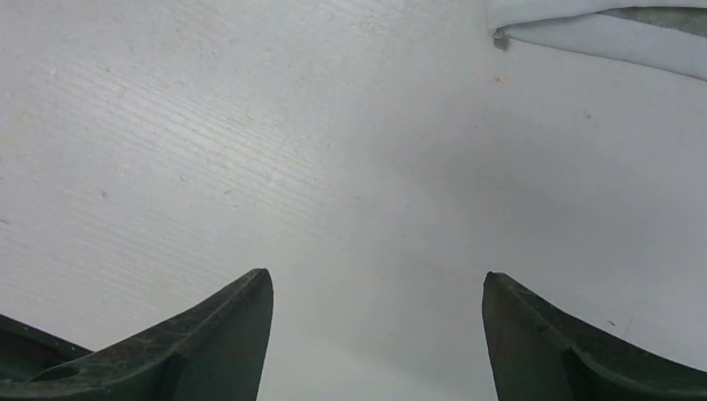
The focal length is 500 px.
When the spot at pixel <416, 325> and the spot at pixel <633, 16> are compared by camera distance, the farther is the spot at pixel <416, 325>.
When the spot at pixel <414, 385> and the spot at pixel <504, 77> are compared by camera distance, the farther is the spot at pixel <414, 385>.
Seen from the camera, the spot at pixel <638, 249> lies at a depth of 24.6 centimetres.
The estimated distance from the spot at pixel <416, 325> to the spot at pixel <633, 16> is 18.1 centimetres.
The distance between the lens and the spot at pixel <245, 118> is 24.7 centimetres.
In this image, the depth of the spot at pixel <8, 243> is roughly 27.6 centimetres.
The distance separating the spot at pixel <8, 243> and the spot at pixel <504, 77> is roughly 26.9 centimetres.
